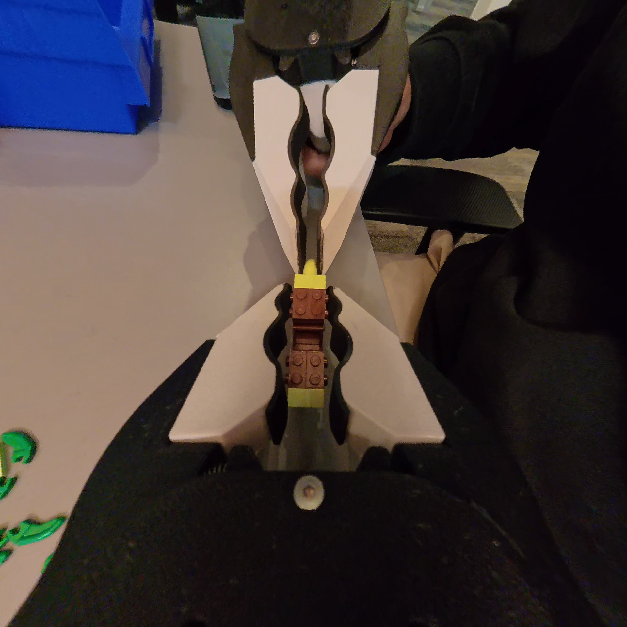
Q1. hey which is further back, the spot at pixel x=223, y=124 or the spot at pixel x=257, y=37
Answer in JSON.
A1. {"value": "spot at pixel x=223, y=124"}

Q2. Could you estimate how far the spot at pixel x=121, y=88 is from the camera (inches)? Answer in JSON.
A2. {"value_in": 8}

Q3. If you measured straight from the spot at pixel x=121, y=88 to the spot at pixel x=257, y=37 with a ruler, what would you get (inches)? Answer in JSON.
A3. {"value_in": 6}

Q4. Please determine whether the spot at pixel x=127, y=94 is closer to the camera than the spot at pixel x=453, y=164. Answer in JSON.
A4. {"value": true}

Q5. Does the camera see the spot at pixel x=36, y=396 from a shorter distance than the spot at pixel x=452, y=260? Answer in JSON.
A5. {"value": true}

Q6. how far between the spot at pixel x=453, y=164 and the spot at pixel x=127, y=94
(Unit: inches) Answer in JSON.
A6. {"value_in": 51}

